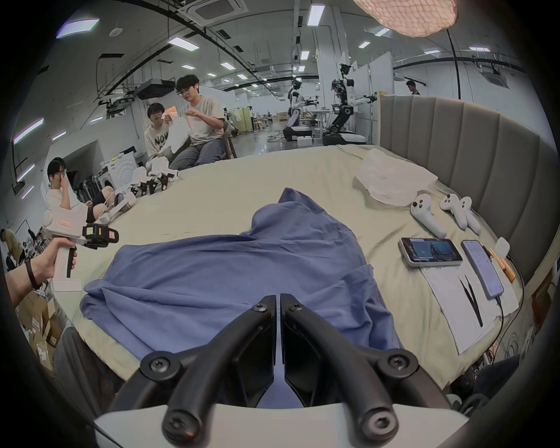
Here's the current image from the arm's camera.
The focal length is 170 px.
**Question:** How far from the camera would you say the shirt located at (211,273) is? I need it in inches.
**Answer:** 11.0in

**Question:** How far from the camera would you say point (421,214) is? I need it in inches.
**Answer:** 11.9in

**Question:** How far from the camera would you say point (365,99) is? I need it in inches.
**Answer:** 68.2in

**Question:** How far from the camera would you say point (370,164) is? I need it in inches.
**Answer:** 17.3in

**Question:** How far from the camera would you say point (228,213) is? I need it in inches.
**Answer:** 17.3in

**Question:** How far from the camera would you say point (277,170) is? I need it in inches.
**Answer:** 26.2in

